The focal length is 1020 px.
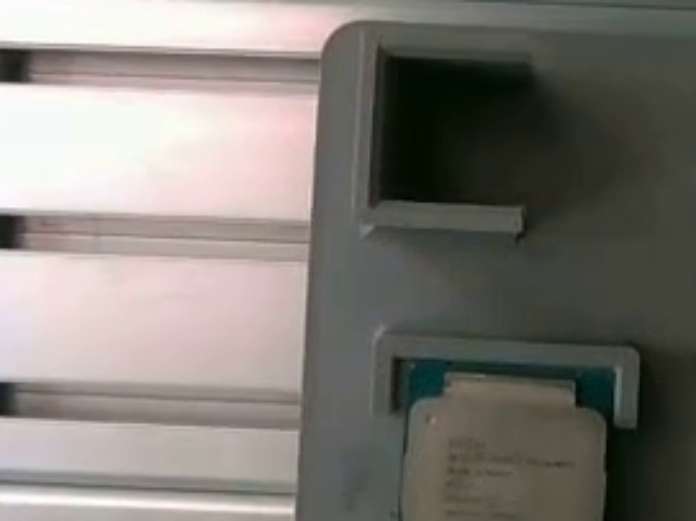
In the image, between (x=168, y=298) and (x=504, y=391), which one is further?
(x=168, y=298)

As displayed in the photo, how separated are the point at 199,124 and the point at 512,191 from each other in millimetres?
76

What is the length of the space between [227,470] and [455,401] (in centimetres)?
6.2

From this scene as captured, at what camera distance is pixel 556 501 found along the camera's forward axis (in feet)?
0.71

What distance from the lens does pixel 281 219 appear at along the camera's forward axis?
24.5 centimetres

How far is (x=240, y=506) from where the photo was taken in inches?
9.82

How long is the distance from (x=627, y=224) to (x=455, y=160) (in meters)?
0.04

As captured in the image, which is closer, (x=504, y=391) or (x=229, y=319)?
(x=504, y=391)

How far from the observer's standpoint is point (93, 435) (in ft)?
0.83

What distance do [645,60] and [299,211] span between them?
0.290 ft

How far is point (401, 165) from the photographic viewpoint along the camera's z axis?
0.22m

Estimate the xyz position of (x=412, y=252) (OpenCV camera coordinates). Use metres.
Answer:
(0.015, -0.002, 0.234)

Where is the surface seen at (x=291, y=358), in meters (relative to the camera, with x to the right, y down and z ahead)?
(-0.013, 0.023, 0.246)

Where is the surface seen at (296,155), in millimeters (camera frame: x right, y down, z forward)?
(-12, -25, 244)

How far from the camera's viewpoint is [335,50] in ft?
0.78

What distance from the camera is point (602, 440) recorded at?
0.711 feet

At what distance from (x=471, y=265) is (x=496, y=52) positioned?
58mm

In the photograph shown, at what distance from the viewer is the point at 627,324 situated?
0.23 metres

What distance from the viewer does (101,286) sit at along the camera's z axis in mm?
252

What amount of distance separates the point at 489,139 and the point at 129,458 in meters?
0.11

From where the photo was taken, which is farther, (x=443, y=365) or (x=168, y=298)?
(x=168, y=298)
